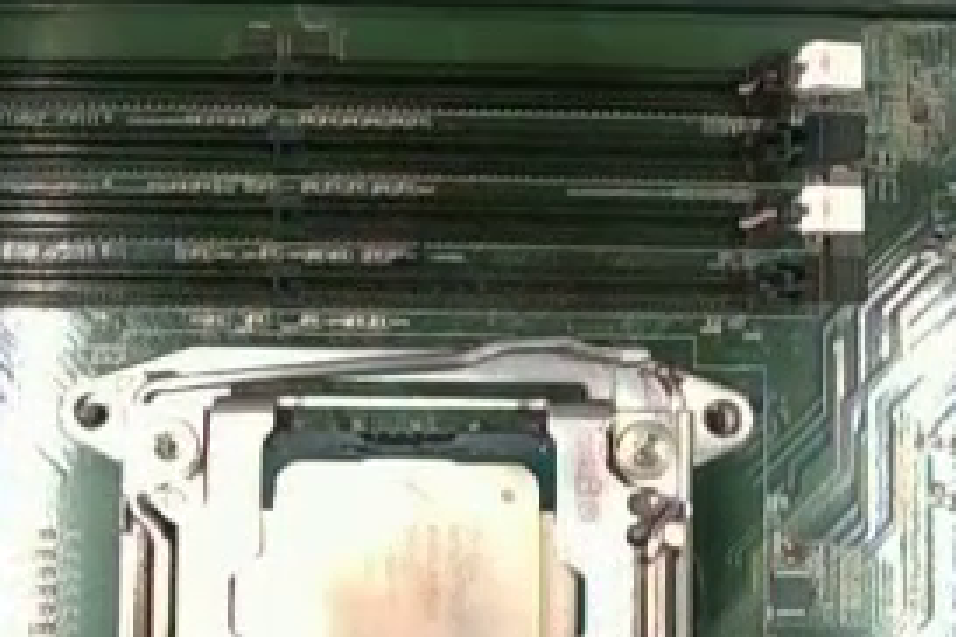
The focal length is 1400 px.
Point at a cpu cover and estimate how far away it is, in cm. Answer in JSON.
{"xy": [653, 586], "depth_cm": 20.2}
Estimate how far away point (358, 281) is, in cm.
20.6
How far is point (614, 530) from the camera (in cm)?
20.2
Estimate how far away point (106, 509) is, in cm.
20.5
